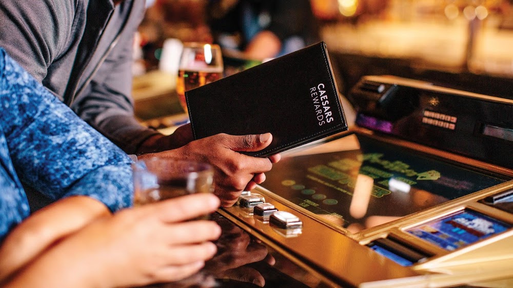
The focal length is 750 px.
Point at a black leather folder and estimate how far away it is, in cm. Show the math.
Pixel: (273, 102)
Endpoints: (190, 114), (337, 93)
Apparent size = sqrt((337 - 190)^2 + (114 - 93)^2) = 148 px
Physical size: about 20.8 cm
Depth = focal length * physical size / apparent size = 750 * 20.8 / 148 = 105.4 cm
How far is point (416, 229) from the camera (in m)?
0.956
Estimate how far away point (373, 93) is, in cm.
130.6
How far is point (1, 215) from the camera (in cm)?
84.8
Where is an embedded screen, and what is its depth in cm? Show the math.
Pixel: (371, 181)
Endpoints: (264, 181), (509, 179)
Apparent size = sqrt((509 - 264)^2 + (181 - 179)^2) = 245 px
Physical size: about 36.6 cm
Depth = focal length * physical size / apparent size = 750 * 36.6 / 245 = 112.0 cm
